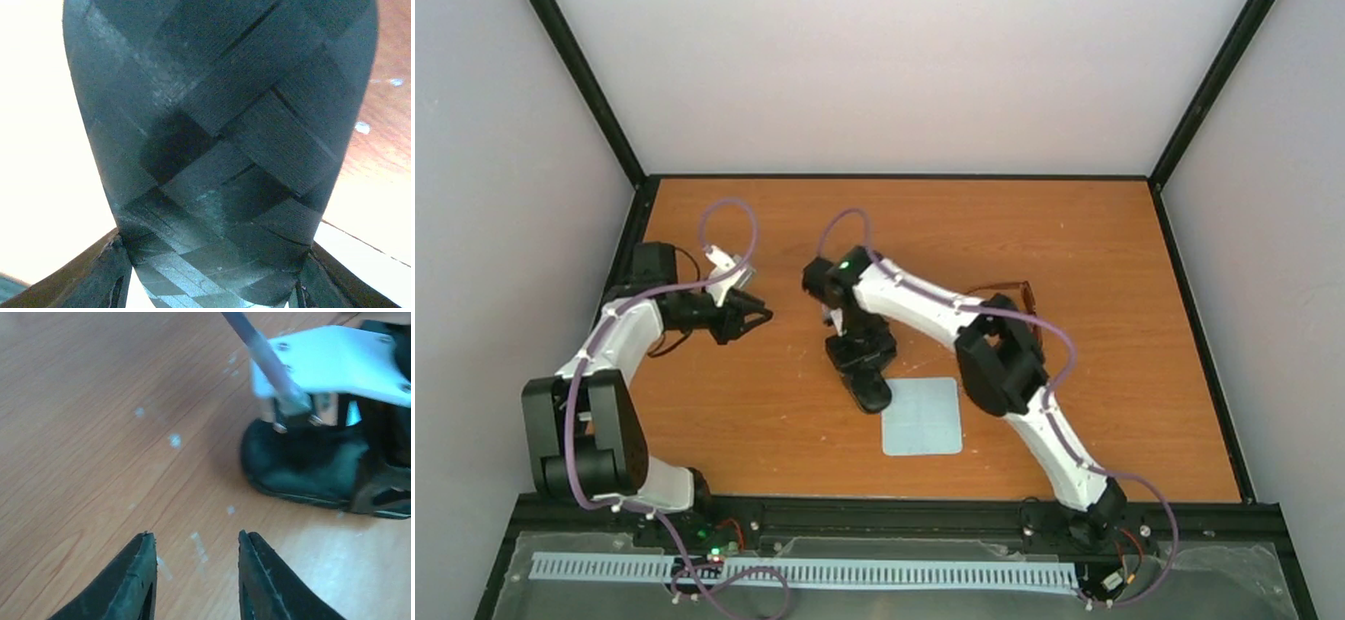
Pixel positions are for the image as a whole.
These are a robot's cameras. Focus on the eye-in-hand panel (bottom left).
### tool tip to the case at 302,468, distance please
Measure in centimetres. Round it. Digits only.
17

